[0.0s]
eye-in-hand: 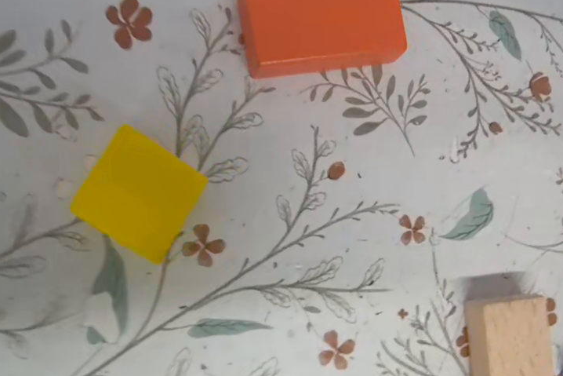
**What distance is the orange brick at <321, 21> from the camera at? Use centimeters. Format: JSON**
{"answer_cm": 19.6}

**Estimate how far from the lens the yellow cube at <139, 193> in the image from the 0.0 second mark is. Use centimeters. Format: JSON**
{"answer_cm": 16.0}

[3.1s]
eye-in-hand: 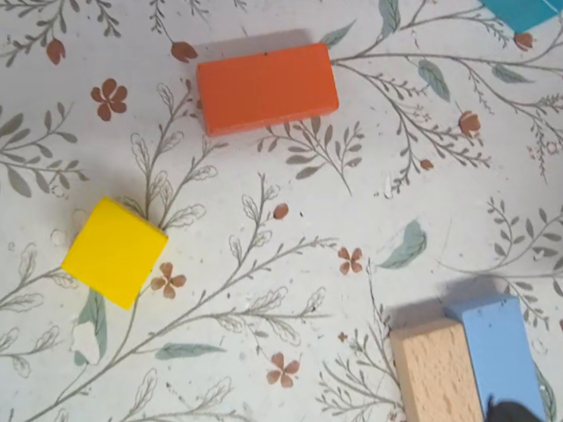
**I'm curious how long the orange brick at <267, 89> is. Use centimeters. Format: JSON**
{"answer_cm": 6.2}

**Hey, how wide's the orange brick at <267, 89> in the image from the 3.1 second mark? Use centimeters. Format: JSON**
{"answer_cm": 3.1}

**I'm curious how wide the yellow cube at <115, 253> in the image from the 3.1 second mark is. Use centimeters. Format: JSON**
{"answer_cm": 3.0}

